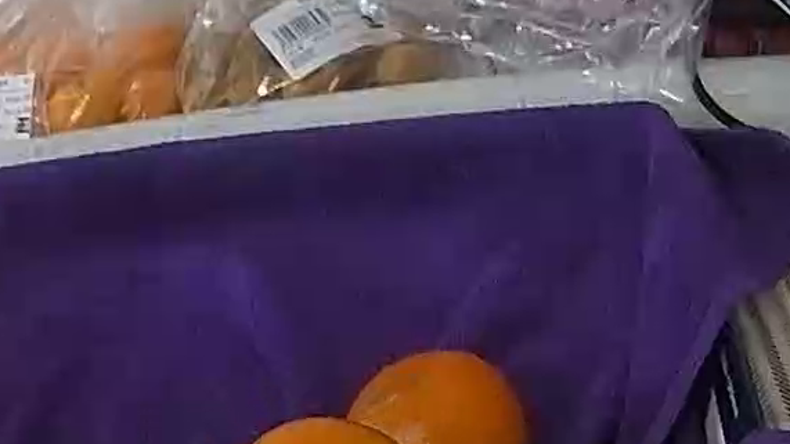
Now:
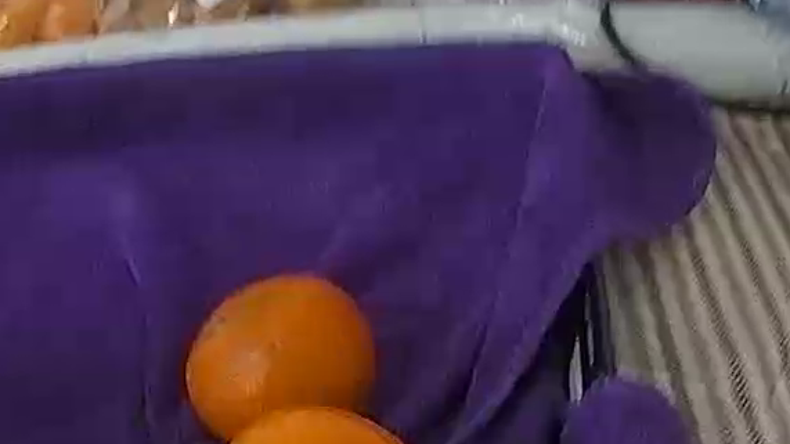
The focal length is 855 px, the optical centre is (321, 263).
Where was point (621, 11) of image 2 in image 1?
[708, 69]
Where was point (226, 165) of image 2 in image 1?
[337, 239]
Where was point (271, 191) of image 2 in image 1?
[388, 264]
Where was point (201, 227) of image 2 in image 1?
[321, 303]
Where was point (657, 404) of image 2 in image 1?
out of view
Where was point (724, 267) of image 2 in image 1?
out of view
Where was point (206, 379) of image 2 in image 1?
out of view
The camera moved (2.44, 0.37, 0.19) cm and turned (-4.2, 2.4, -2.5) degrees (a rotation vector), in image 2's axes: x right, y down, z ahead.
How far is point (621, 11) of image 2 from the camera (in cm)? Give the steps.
Same point in image 1: (708, 69)
Lens distortion: too large to triangulate
Estimated depth ≈ 26.6 cm
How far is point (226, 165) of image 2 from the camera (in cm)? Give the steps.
Same point in image 1: (337, 239)
Lens distortion: small
With the camera's turn undone = (337, 239) rotated by (4.2, -2.4, 2.5) degrees = (304, 176)
Disparity in x = 304 - 226 = 78 px
Pixels from centre = 304 - 321 = -17 px
Depth = (focal length × move right - pixels from centre × move ahead) / disparity = (855 × 2.44 - (-17) × 0.19) / 78 = (2086.2 - (-3.23)) / 78 = 2089.43 / 78 = 26.8 cm
